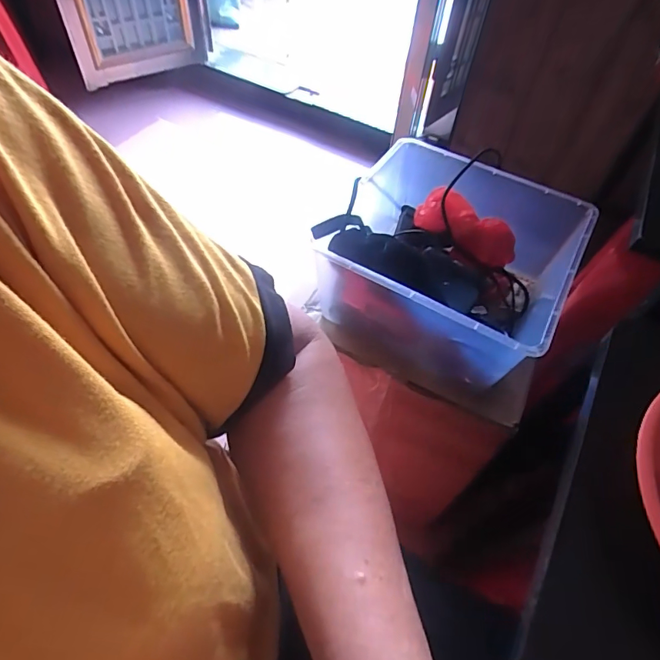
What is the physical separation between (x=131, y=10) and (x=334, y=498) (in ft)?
6.601

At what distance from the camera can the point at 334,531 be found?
226 mm

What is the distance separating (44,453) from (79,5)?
2047 millimetres

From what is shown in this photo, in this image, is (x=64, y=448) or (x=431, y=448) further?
(x=431, y=448)

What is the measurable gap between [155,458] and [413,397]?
50.2 centimetres

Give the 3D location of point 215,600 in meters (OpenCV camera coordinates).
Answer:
(-0.046, 0.108, 0.186)

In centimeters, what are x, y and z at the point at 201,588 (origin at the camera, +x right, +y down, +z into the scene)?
(-4.8, 9.8, 17.6)

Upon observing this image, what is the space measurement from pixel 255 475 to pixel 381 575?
0.095 meters

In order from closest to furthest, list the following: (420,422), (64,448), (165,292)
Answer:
(64,448) → (165,292) → (420,422)

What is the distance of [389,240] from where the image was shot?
567 millimetres

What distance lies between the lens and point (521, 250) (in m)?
0.741

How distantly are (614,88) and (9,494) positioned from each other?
1522mm

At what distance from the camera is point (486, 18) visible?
159.1cm

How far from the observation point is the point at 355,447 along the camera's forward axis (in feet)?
0.868

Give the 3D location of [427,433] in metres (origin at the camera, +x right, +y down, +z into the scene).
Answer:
(0.143, 0.152, 0.685)

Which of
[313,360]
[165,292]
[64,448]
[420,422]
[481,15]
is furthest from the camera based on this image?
[481,15]

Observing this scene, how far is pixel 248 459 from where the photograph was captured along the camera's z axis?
0.926 ft

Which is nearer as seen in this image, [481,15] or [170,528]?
[170,528]

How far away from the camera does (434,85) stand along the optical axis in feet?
5.340

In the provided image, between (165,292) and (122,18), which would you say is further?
(122,18)

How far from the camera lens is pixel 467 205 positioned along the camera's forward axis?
685 millimetres

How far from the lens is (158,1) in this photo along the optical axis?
1.687 metres

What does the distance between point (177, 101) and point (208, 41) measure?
294mm
